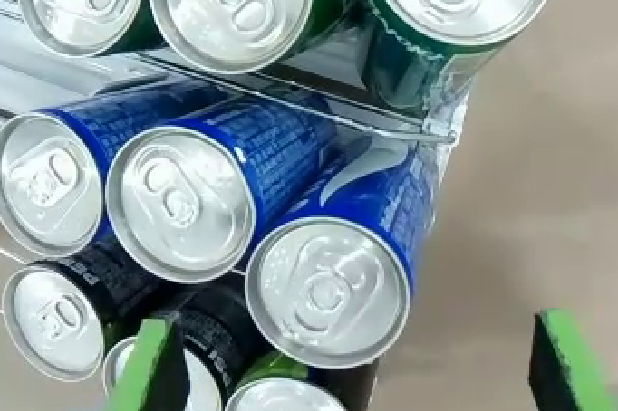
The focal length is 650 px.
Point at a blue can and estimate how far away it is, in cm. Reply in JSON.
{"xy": [330, 272], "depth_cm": 19.5}
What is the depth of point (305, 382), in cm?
22.3
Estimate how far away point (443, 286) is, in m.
0.341
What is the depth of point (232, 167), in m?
0.199
